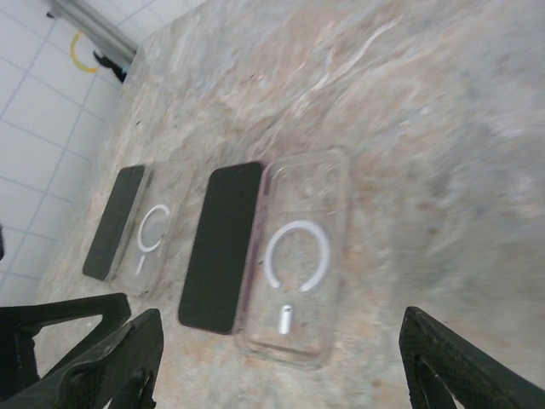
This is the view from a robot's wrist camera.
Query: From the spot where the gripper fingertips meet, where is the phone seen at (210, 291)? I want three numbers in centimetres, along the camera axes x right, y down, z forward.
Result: (-5.5, 3.6, 17.8)
